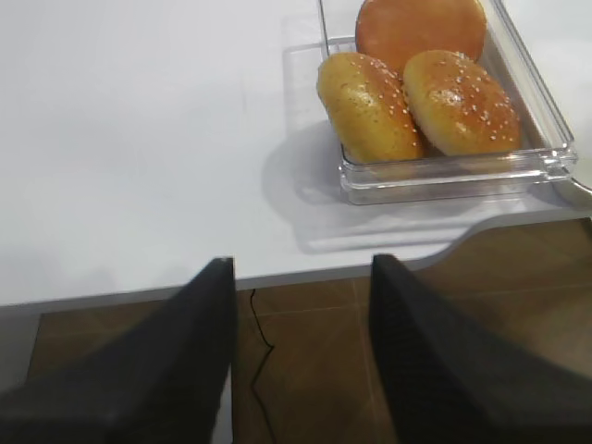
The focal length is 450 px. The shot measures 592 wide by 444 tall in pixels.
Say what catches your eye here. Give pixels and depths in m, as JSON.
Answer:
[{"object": "desk", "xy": [140, 139], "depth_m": 0.358}]

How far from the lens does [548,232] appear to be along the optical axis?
1.180 m

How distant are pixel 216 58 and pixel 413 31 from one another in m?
0.176

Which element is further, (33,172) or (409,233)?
(33,172)

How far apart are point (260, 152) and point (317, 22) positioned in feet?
0.552

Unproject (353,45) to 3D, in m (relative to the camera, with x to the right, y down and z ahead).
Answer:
(0.051, -0.140, 0.411)

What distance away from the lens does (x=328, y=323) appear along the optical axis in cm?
106.7

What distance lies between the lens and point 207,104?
14.85 inches

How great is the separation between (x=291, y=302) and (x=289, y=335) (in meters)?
0.079

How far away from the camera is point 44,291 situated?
291 millimetres

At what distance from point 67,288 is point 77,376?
0.257 meters

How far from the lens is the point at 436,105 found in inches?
10.37

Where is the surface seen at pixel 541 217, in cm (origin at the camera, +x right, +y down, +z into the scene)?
(16.2, 1.1, 30.2)

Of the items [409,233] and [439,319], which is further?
[409,233]

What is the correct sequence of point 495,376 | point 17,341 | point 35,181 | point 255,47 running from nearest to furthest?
point 495,376 < point 35,181 < point 255,47 < point 17,341

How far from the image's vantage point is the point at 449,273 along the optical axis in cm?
112.5

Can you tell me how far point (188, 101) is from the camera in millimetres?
381

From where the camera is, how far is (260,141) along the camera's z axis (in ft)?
1.148
